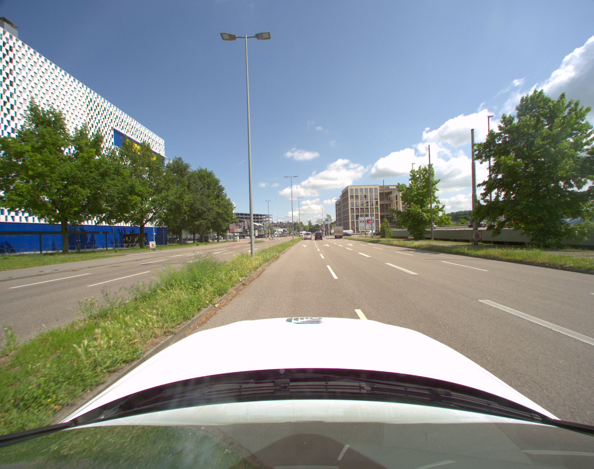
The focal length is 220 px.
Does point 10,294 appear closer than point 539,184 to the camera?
Yes

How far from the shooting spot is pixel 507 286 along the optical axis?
6024mm

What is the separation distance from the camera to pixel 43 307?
5.12 meters

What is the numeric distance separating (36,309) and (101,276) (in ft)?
18.3

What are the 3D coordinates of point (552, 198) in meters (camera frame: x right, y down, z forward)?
(15.65, -2.16, 13.85)

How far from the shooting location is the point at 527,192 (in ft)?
54.2

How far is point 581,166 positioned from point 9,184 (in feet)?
142

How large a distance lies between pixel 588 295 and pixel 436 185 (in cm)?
2792

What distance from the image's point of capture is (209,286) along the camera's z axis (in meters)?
5.48

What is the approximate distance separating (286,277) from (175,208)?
133ft

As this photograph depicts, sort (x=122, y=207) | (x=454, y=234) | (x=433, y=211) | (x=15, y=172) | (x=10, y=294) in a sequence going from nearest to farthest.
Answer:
(x=10, y=294), (x=15, y=172), (x=122, y=207), (x=433, y=211), (x=454, y=234)

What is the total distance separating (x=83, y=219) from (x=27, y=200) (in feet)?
18.0

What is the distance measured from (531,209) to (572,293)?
12692 millimetres

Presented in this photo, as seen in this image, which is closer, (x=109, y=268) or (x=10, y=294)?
(x=10, y=294)

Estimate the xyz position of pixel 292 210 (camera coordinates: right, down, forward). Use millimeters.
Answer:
(-1618, -4285, 41839)

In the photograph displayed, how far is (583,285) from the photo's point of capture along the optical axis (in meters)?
6.02

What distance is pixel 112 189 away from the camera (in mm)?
27814

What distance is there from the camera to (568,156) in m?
14.7

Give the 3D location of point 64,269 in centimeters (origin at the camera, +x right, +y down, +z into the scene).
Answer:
(-1441, 220, 1351)

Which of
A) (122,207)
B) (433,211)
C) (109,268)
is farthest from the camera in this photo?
(433,211)

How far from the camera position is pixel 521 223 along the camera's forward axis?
17766 millimetres

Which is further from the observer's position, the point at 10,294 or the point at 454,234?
the point at 454,234

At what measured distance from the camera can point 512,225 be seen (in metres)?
15.1
